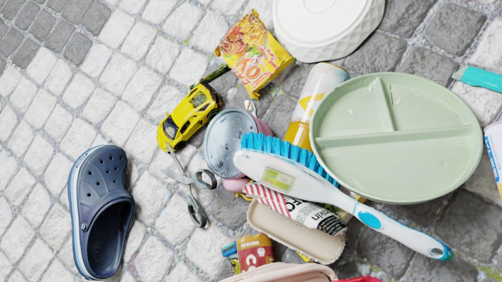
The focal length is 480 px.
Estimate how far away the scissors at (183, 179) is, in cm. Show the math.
Opposite edges: (166, 143), (203, 227)
Actual size across the line of sight ≈ 16.1 cm
Size in pixels = sqrt((203 - 166)^2 + (227 - 143)^2) = 92 px
Distance from the camera = focal length * actual size / size in pixels = 480 * 16.1 / 92 = 84.0 cm
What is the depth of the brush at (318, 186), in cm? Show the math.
Opposite edges: (233, 156), (451, 250)
Actual size across the line of sight ≈ 32.4 cm
Size in pixels = sqrt((451 - 233)^2 + (250 - 156)^2) = 237 px
Distance from the camera = focal length * actual size / size in pixels = 480 * 32.4 / 237 = 65.6 cm
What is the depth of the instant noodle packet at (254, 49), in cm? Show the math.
Opposite edges: (232, 27), (274, 78)
Actual size across the line of sight ≈ 11.7 cm
Size in pixels = sqrt((274 - 232)^2 + (78 - 27)^2) = 66 px
Distance from the camera = focal length * actual size / size in pixels = 480 * 11.7 / 66 = 85.1 cm
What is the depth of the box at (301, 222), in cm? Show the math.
Opposite edges: (242, 190), (345, 242)
Actual size across the line of sight ≈ 16.5 cm
Size in pixels = sqrt((345 - 242)^2 + (242 - 190)^2) = 115 px
Distance from the camera = focal length * actual size / size in pixels = 480 * 16.5 / 115 = 68.9 cm
